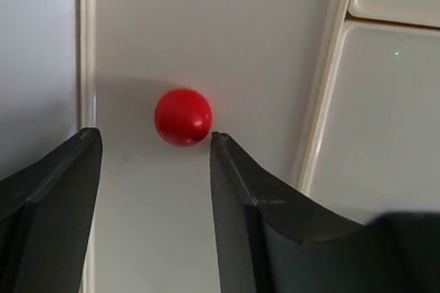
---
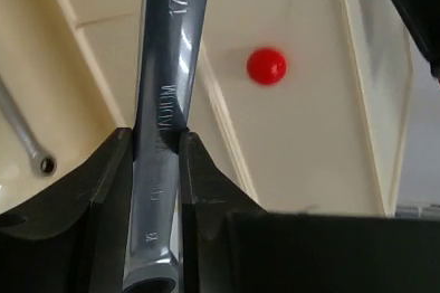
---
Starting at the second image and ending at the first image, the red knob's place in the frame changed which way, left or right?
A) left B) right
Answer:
A
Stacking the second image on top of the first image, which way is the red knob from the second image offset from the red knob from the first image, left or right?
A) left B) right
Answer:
B
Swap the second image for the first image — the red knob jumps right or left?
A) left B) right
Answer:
A
